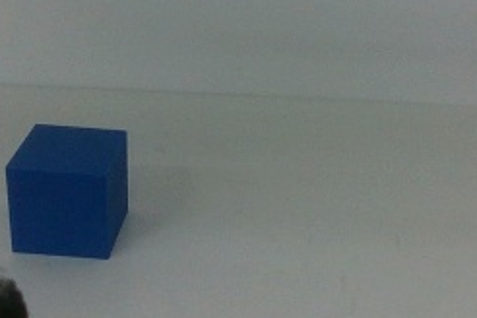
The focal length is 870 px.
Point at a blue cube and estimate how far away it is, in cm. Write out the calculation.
Position in the image: (66, 190)
Edges: (62, 254), (71, 127)
Apparent size = √((71 − 62)² + (254 − 127)²) = 127 px
Actual size ≈ 6.9 cm
Depth = focal length × actual size ÷ apparent size = 870 × 6.9 ÷ 127 = 47.3 cm
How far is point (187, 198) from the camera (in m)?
0.514
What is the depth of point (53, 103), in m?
0.624
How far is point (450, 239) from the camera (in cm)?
48.7
